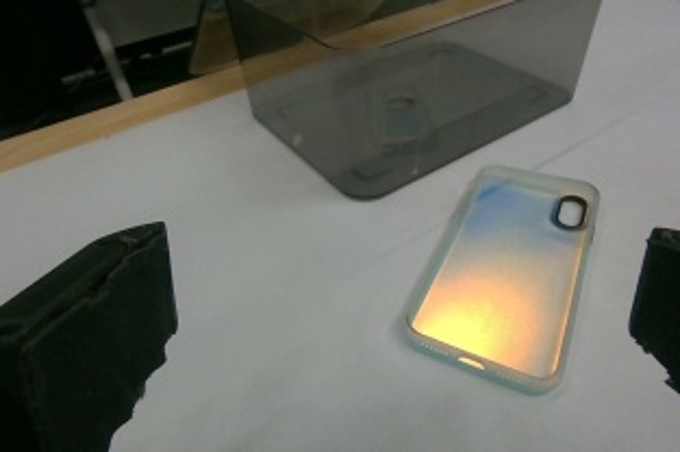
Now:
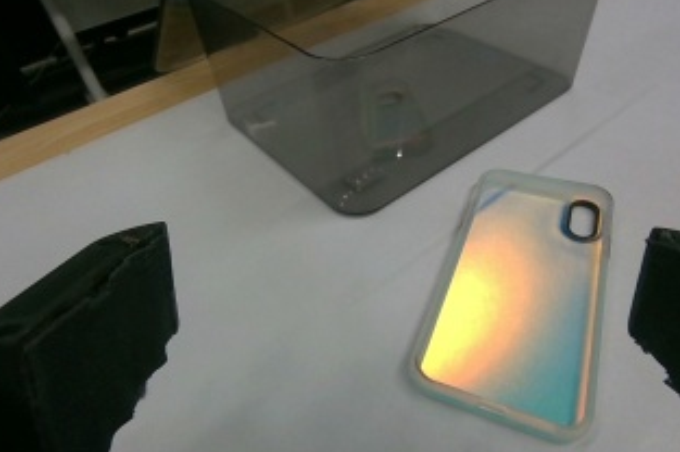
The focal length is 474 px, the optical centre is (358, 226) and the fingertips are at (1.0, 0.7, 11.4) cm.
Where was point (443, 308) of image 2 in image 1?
[436, 279]
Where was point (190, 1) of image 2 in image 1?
[227, 4]
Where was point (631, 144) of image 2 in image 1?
[623, 150]
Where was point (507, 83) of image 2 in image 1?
[511, 94]
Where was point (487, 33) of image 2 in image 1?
[493, 48]
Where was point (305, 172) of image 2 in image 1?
[319, 161]
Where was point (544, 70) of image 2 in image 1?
[546, 84]
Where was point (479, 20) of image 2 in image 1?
[484, 35]
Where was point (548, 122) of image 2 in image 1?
[547, 130]
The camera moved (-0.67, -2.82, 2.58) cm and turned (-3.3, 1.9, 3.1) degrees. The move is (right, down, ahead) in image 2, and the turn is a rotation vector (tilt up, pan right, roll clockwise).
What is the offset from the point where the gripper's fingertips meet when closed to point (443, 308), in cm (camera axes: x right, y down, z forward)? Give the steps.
Match in image 1: (436, 279)
Lens distortion: small
With the camera's turn undone = (436, 279) rotated by (3.3, -1.9, -3.1) degrees = (422, 247)
Disparity in y = 247 - 308 = -61 px
Pixels from centre = 247 - 226 = 21 px
Depth = (focal length * move down - pixels from centre * move ahead) / disparity = (474 * (-2.82) - 21 * 2.58) / (-61) = (-1336.68 - 54.18) / (-61) = -1390.86 / (-61) = 22.8 cm
Right of the camera = (x - centre x) * depth / focal length = (443 - 358) * 22.8 / 474 = 4.1 cm
Down from the camera = (y - centre y) * depth / focal length = (308 - 226) * 22.8 / 474 = 3.9 cm
Offset = (right, down, depth) - fingertips = (4.1, 3.9, 22.8) - (1.0, 0.7, 11.4) = (3.1, 3.2, 11.4) cm
Between the fingers? no
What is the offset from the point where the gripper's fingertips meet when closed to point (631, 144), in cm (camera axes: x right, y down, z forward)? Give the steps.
Match in image 1: (623, 150)
Lens distortion: small
With the camera's turn undone = (623, 150) rotated by (3.3, -1.9, -3.1) degrees = (601, 110)
Disparity in y = 110 - 144 = -34 px
Pixels from centre = 110 - 226 = -116 px
Depth = (focal length * move down - pixels from centre * move ahead) / disparity = (474 * (-2.82) - (-116) * 2.58) / (-34) = (-1336.68 - (-299.28)) / (-34) = -1037.4 / (-34) = 30.5 cm
Right of the camera ≈ 17.7 cm
Down from the camera ≈ -5.4 cm
Offset = (right, down, depth) - fingertips = (17.7, -5.4, 30.5) - (1.0, 0.7, 11.4) = (16.7, -6.1, 19.1) cm
Between the fingers? no
